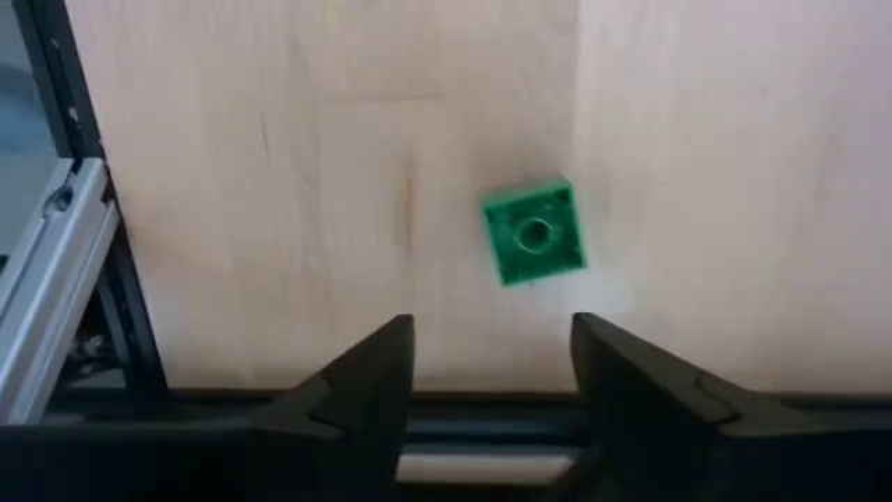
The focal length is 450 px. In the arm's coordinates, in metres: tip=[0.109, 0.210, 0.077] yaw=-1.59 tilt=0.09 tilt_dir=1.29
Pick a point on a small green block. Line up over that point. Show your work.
Small green block: pixel (534, 233)
Where the gripper would land: (491, 258)
Offset right in the picture ~ 0.015 m
Offset up in the picture ~ 0.009 m
Picture right, in the arm's axes = (cos(yaw), sin(yaw)) = (cos(-1.59), sin(-1.59)) = (-0.019, -1.000)
Picture up, in the arm's axes = (-sin(yaw), cos(yaw)) = (1.000, -0.019)
Move = offset right * picture right + offset up * picture up = 0.015 * (-0.019, -1.000) + 0.009 * (1.000, -0.019) = (0.009, -0.015) m
Target = tip + move = (0.109, 0.210) + (0.009, -0.015) = (0.118, 0.195) m
Distance to move = sqrt(0.009**2 + (-0.015)**2) = 0.017 m
Already lined up (within 0.02 m)? 0.017 < 0.02, so yes
